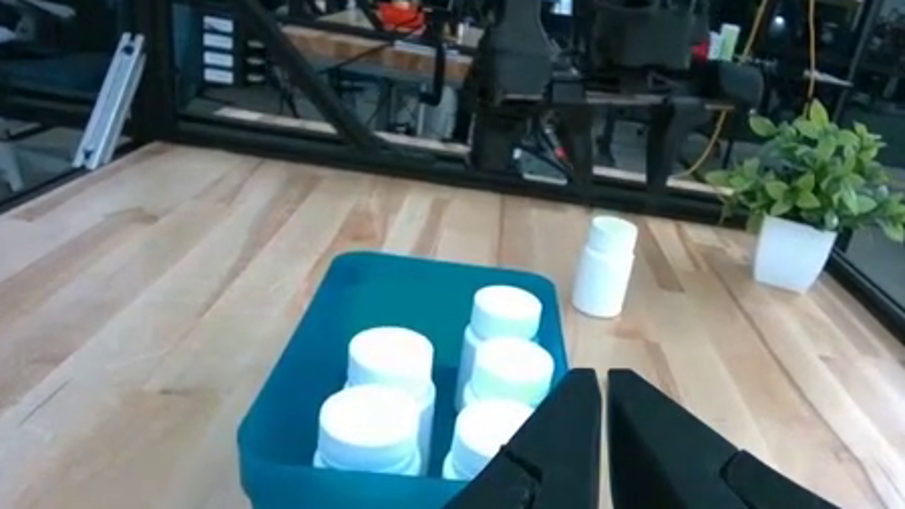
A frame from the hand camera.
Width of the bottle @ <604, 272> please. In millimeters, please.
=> About 38 mm
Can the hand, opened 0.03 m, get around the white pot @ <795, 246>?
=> No
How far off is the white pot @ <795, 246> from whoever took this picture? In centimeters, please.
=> About 58.6 cm
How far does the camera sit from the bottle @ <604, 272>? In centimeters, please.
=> About 48.6 cm
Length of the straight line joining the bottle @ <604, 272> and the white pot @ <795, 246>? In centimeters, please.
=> About 20.7 cm
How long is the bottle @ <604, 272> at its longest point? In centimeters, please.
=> About 7.6 cm
